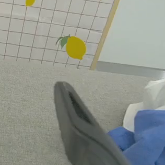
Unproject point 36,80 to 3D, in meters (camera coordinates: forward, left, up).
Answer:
(0.396, 0.069, 0.004)

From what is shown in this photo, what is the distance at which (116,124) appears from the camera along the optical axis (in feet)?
1.144

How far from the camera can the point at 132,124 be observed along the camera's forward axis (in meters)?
0.331

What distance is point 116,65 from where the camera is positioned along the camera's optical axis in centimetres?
129.2

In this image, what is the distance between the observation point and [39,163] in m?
0.254

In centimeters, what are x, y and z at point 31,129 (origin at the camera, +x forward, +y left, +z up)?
(29.0, 5.7, -5.4)

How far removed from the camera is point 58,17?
0.911m

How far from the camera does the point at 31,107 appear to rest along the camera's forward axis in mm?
327

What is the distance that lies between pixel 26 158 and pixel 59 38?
74.0cm

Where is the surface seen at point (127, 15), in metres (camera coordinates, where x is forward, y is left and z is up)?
(1.172, -0.177, 0.279)

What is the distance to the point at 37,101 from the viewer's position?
1.123ft

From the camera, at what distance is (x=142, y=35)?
124.3 cm

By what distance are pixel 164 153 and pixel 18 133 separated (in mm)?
136

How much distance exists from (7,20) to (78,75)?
514 mm

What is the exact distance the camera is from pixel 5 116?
0.962 ft

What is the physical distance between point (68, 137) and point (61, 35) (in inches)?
34.74
